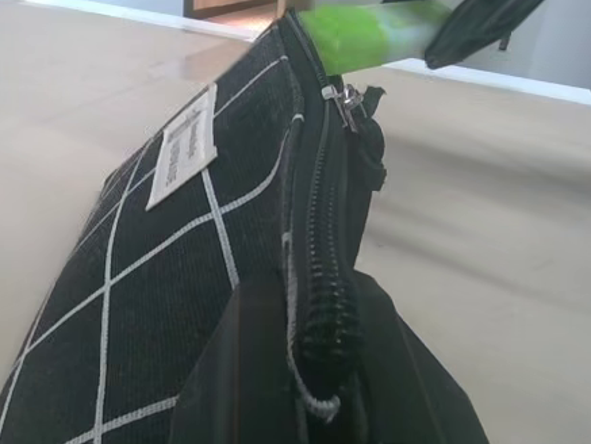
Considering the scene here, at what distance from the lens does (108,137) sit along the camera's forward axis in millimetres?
348

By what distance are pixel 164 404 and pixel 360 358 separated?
2.03 inches

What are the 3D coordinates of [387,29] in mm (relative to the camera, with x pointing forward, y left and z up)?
(201, -33, 70)

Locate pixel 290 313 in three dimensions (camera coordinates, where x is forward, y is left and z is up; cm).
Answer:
(7.1, 0.1, -1.2)

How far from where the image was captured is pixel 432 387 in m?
0.07

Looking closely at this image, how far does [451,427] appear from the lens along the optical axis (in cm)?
6.1

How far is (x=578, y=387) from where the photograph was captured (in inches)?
7.54

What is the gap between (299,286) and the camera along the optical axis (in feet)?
0.24

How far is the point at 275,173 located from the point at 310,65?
0.04 metres

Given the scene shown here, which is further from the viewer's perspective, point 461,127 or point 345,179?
point 461,127

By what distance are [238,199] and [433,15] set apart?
0.14 meters

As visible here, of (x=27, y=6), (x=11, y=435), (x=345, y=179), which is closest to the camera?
(x=345, y=179)

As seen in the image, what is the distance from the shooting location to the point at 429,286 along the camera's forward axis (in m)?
0.23

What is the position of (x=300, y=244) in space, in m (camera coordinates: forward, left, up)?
(0.079, -0.001, -0.003)

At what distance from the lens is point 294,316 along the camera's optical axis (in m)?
0.07

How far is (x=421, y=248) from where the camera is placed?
260mm

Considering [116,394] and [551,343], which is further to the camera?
[551,343]

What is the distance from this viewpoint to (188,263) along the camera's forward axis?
125 millimetres

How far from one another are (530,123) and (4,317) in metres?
0.45

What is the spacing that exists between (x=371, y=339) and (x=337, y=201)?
0.03 metres

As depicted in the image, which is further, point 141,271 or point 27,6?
point 27,6

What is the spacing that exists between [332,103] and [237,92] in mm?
55

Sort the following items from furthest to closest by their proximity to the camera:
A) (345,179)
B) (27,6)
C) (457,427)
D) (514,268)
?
(27,6)
(514,268)
(345,179)
(457,427)
